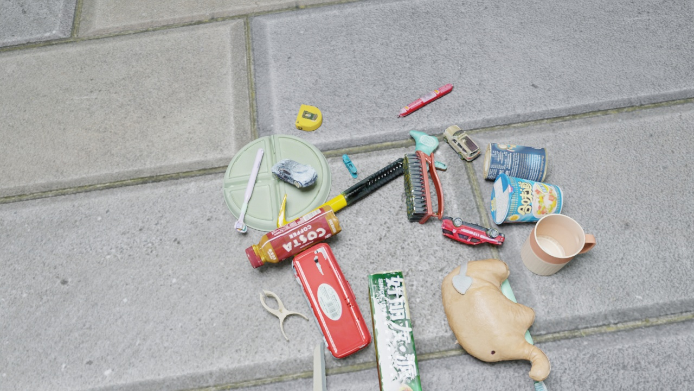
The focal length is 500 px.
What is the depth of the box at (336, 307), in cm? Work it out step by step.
Opposite edges: (308, 248), (355, 352)
Physical size parallel to the image plane ≈ 20.7 cm
Apparent size = √((355 − 308)² + (352 − 248)²) = 114 px
Distance from the camera = focal length × physical size / apparent size = 500 × 20.7 / 114 = 90.8 cm
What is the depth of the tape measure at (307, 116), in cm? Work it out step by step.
Opposite edges: (295, 120), (322, 119)
Physical size parallel to the image plane ≈ 5.9 cm
Apparent size = √((322 − 295)² + (120 − 119)²) = 27 px
Distance from the camera = focal length × physical size / apparent size = 500 × 5.9 / 27 = 109.3 cm
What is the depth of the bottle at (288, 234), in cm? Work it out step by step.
Opposite edges: (248, 259), (336, 217)
Physical size parallel to the image plane ≈ 17.8 cm
Apparent size = √((336 − 248)² + (259 − 217)²) = 98 px
Distance from the camera = focal length × physical size / apparent size = 500 × 17.8 / 98 = 90.8 cm
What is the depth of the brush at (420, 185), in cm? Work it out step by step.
Opposite edges: (418, 150), (425, 222)
Physical size parallel to the image plane ≈ 14.2 cm
Apparent size = √((425 − 418)² + (222 − 150)²) = 72 px
Distance from the camera = focal length × physical size / apparent size = 500 × 14.2 / 72 = 98.6 cm
